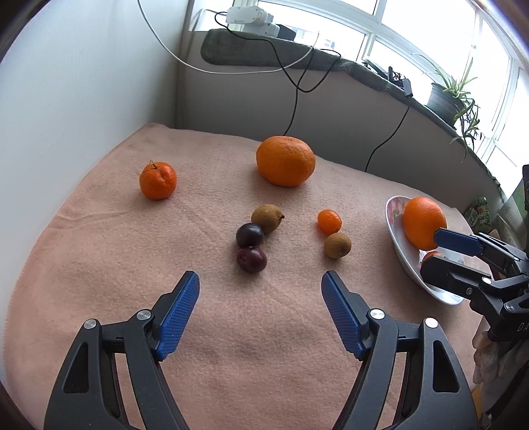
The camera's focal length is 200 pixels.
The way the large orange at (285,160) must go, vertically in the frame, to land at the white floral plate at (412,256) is down.
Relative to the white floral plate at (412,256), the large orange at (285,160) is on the left in the image.
